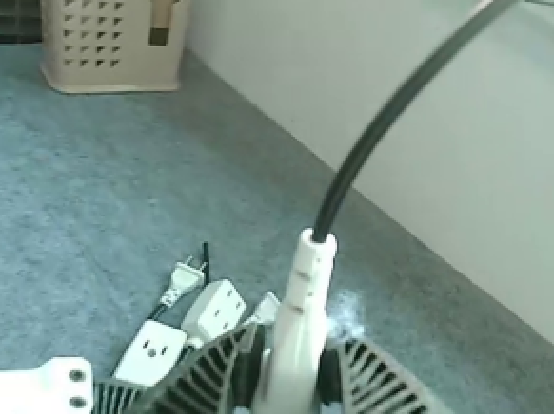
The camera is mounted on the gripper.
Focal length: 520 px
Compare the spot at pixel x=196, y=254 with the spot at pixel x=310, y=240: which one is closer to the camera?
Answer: spot at pixel x=310, y=240
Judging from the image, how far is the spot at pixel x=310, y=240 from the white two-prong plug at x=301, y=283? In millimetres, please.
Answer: 9
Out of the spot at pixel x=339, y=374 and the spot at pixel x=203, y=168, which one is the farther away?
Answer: spot at pixel x=203, y=168
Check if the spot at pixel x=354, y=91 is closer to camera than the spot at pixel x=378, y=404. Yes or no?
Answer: No.
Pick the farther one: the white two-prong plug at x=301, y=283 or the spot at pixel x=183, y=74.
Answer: spot at pixel x=183, y=74
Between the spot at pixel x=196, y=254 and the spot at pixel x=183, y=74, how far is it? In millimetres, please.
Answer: 309
